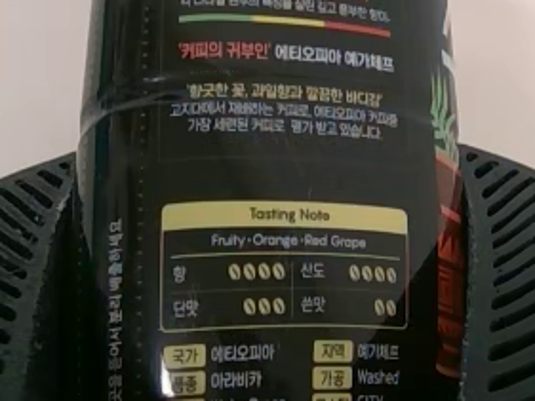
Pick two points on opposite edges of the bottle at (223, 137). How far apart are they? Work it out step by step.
True span: about 5.1 cm
Endpoints: (82, 135), (455, 141)
Apparent span = sqrt((455 - 82)^2 + (141 - 135)^2) = 373 px
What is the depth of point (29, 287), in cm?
9.0
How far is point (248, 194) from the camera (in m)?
0.092
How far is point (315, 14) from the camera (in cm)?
10.0
